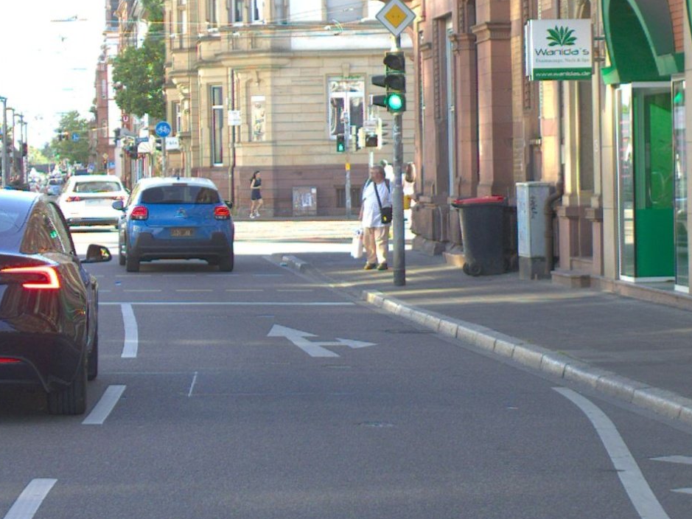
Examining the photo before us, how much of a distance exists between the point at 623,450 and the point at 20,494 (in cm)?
381

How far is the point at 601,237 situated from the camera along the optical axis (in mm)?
32094

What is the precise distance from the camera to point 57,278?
15170mm

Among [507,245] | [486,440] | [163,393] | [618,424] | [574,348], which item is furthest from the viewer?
[507,245]

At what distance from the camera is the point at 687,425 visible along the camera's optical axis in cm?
1598

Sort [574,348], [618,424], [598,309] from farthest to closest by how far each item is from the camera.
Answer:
[598,309] → [574,348] → [618,424]

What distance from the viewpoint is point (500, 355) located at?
21846 mm

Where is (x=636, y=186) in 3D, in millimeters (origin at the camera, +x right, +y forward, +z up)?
(3365, 29342, 836)

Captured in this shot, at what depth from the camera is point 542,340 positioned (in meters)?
22.4

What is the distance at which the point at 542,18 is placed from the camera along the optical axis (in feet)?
117

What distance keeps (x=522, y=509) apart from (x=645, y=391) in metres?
6.03

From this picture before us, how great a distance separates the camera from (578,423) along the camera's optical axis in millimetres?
15810

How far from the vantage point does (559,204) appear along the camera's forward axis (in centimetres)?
3320

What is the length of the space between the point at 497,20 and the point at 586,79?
386 inches

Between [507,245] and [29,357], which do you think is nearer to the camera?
[29,357]

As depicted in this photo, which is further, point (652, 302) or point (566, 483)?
point (652, 302)

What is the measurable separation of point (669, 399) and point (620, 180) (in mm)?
13693

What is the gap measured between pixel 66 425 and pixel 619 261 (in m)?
15.8

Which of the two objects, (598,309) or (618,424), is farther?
(598,309)

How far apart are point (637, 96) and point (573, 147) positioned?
4.27m

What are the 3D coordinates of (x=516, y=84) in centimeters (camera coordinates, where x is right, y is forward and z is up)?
(245, 3644, 251)

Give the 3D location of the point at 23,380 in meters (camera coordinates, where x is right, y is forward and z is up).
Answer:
(-1.93, 15.04, -0.72)

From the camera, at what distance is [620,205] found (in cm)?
3042
